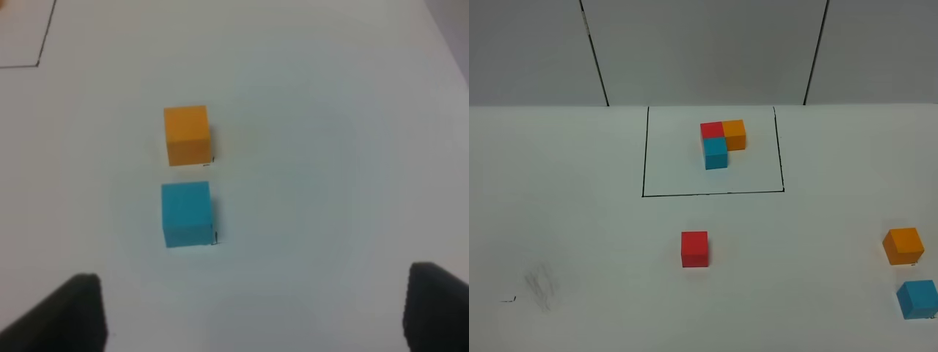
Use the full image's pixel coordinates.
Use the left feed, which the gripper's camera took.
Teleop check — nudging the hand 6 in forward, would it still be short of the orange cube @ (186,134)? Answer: yep
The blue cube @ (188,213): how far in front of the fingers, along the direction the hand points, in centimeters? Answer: 22 cm
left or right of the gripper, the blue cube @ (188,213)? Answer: left
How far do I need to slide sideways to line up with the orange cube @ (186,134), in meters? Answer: left by 0.04 m
